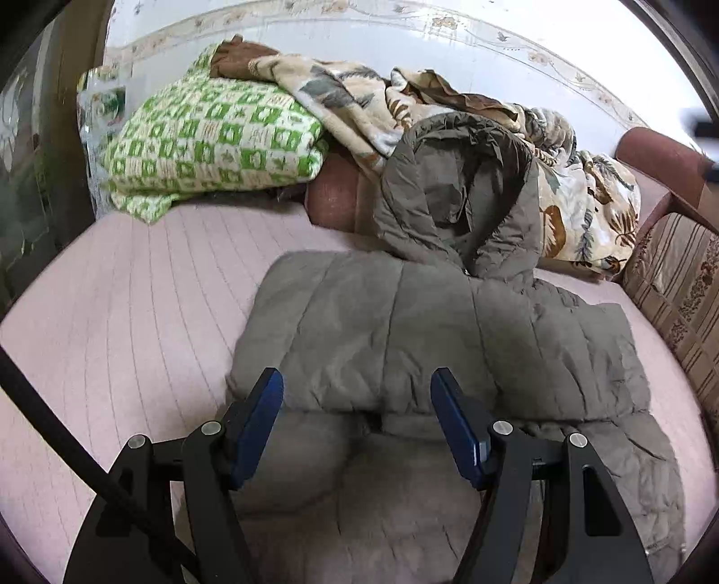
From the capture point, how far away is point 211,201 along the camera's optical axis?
0.472m

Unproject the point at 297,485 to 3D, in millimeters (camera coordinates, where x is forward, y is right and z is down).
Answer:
(137, -37, 112)

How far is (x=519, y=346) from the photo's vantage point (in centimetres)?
19.0

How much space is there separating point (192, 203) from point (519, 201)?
591 millimetres

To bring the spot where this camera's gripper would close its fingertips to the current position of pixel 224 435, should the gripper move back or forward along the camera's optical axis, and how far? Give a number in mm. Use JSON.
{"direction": "back", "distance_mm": 64}

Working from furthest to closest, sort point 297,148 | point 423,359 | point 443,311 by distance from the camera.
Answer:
point 297,148 → point 443,311 → point 423,359

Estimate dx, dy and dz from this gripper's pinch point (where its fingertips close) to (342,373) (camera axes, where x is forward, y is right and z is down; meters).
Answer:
(0.043, -0.010, 0.013)

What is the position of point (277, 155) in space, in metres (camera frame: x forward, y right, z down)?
(0.363, -0.121, -0.218)

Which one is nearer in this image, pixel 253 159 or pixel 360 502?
pixel 360 502

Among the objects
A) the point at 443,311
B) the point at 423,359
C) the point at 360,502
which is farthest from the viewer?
the point at 443,311

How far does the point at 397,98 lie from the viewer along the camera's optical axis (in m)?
0.431

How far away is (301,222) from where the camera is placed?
495mm

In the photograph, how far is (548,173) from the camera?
449 millimetres

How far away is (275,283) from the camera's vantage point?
252 mm

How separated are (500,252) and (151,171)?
625 mm

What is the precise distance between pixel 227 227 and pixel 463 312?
39.1 centimetres

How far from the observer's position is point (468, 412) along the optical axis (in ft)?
0.265

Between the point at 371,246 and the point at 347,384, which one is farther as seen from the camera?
the point at 371,246

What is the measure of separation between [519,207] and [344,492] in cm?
41.4

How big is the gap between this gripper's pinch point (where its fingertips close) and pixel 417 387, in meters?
0.056

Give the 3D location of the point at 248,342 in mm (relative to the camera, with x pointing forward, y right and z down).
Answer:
(202, -85, 33)

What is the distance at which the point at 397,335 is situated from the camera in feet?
0.640

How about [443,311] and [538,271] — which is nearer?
[443,311]

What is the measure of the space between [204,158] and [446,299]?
16.83 inches

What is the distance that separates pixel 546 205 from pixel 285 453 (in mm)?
591

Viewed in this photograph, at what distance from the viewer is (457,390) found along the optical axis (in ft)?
0.306

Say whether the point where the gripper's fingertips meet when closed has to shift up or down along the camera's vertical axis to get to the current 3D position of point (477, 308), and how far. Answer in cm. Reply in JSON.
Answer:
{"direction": "up", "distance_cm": 2.8}
